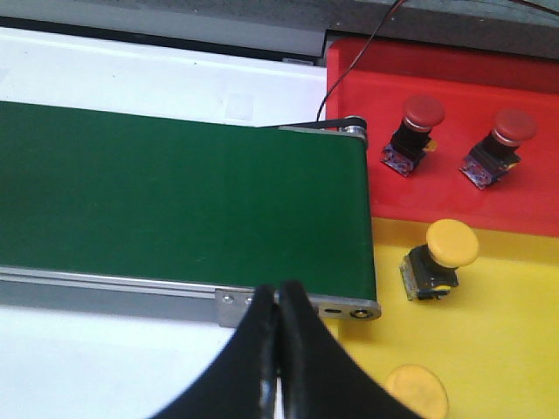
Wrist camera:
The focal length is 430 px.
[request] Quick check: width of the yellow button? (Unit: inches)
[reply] About 1.4 in.
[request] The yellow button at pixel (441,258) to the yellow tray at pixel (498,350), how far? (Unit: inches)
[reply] About 4.1 in.
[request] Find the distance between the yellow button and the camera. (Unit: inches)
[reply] About 12.0 in.
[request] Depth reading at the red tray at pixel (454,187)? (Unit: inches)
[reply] About 17.2 in.
